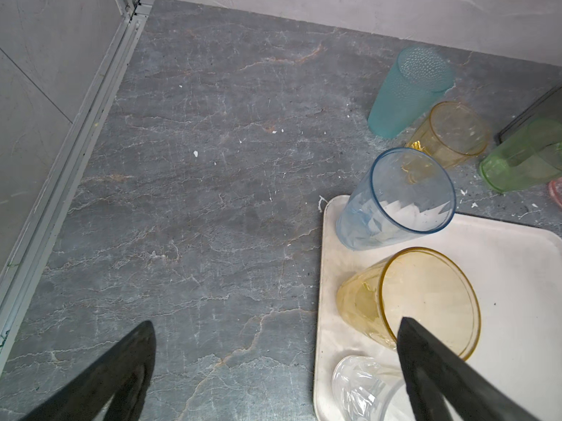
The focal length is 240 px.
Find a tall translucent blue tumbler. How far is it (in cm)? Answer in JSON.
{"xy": [420, 78], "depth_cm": 33.0}
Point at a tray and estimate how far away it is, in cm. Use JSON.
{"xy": [538, 339], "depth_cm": 32.8}
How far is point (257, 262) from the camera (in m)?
0.329
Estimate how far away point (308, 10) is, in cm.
51.3
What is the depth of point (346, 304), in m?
0.269
